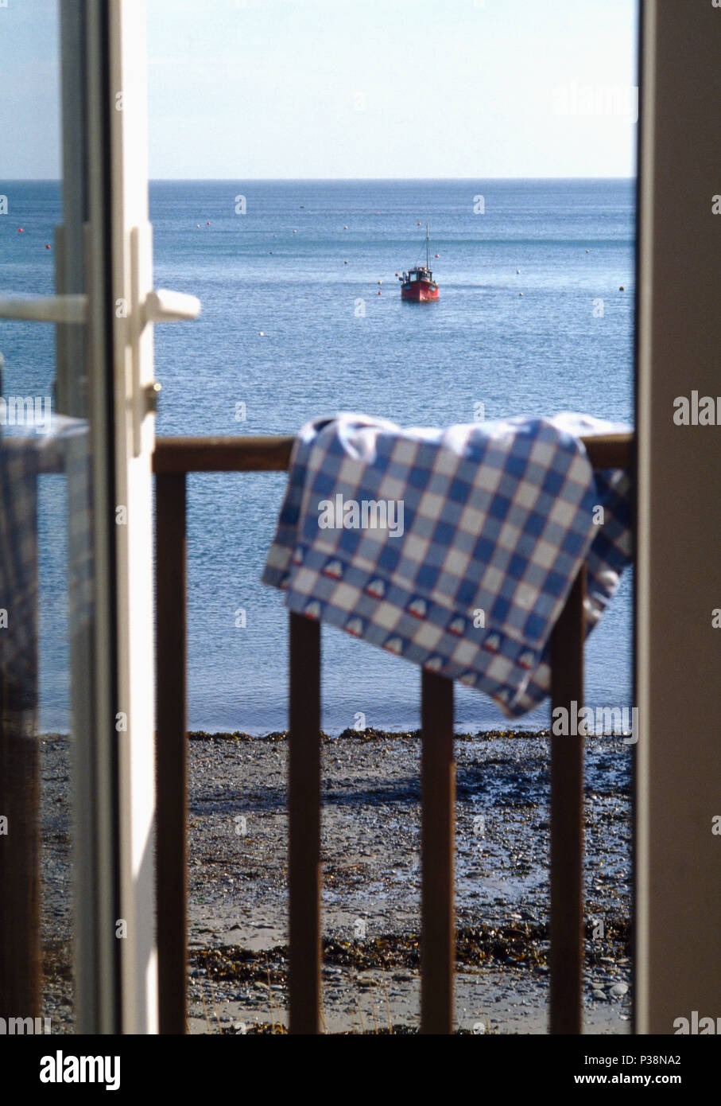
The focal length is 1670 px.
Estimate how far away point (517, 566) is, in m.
3.058
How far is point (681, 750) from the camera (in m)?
2.920
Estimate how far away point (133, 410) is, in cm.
284.3
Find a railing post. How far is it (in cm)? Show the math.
Position in the image: (173, 752)
Opposite edges: (173, 473), (173, 1031)
Span in the image = 1031 - 473 = 558 px
True span ≈ 105.3 cm
Depth = focal length · true span / span in the image = 1670 · 105.3 / 558 = 315.1 cm
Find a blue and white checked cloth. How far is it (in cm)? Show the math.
Position in the image: (451, 540)
Opposite edges: (280, 523), (627, 556)
Span in the image = √((627 - 280)² + (556 - 523)²) = 349 px
True span ≈ 63.8 cm
Depth = focal length · true span / span in the image = 1670 · 63.8 / 349 = 305.3 cm
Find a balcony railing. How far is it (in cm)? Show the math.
Position in the image: (309, 771)
Opposite edges: (159, 439), (552, 1032)
Span in the image = √((552 - 159)² + (1032 - 439)²) = 711 px
True span ≈ 135.0 cm
Depth = focal length · true span / span in the image = 1670 · 135.0 / 711 = 317.1 cm
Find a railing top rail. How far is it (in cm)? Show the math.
Position in the image: (283, 445)
Opposite edges: (153, 456), (630, 449)
Span in the image = √((630 - 153)² + (456 - 449)²) = 477 px
True span ≈ 87.9 cm
Depth = focal length · true span / span in the image = 1670 · 87.9 / 477 = 307.7 cm
